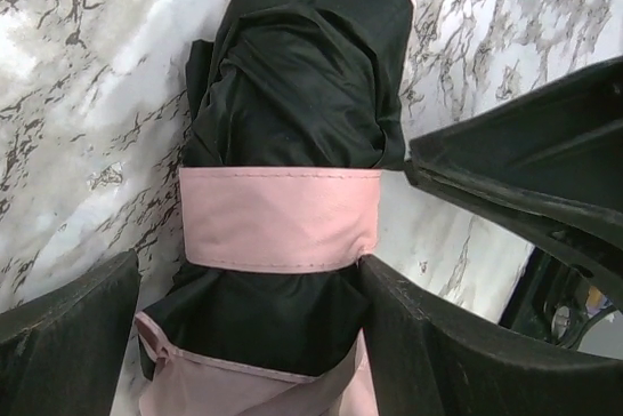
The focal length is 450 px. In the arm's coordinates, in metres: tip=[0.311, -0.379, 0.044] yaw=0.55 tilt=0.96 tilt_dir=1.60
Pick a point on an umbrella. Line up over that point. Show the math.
Umbrella: at (253, 357)
Spot straight below the gripper: (246, 265)
Offset right in the picture: about -0.013 m
Offset up in the picture: about -0.020 m
Picture right, in the arm's axes = (cos(yaw), sin(yaw)) = (cos(0.55), sin(0.55)) = (0.853, 0.523)
Picture up, in the arm's axes = (-sin(yaw), cos(yaw)) = (-0.523, 0.853)
Move = offset right * picture right + offset up * picture up = -0.013 * (0.853, 0.523) + (-0.020) * (-0.523, 0.853) = (-0.001, -0.024) m
New position = tip + move = (0.311, -0.379) + (-0.001, -0.024) = (0.310, -0.403) m
Distance to move = sqrt((-0.001)^2 + (-0.024)^2) = 0.024 m
Lined up already (within 0.02 m)? 0.024 >= 0.02, so no
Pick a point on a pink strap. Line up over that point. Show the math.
Pink strap: at (253, 220)
Spot straight below the gripper: (246, 265)
Offset right in the picture: about -0.008 m
Offset up in the picture: about 0.018 m
Picture right, in the arm's axes = (cos(yaw), sin(yaw)) = (cos(0.55), sin(0.55)) = (0.853, 0.523)
Picture up, in the arm's axes = (-sin(yaw), cos(yaw)) = (-0.523, 0.853)
Move = offset right * picture right + offset up * picture up = -0.008 * (0.853, 0.523) + 0.018 * (-0.523, 0.853) = (-0.016, 0.011) m
New position = tip + move = (0.311, -0.379) + (-0.016, 0.011) = (0.295, -0.368) m
Distance to move = sqrt((-0.016)^2 + 0.011^2) = 0.019 m
Lined up already (within 0.02 m)? 0.019 < 0.02, so yes
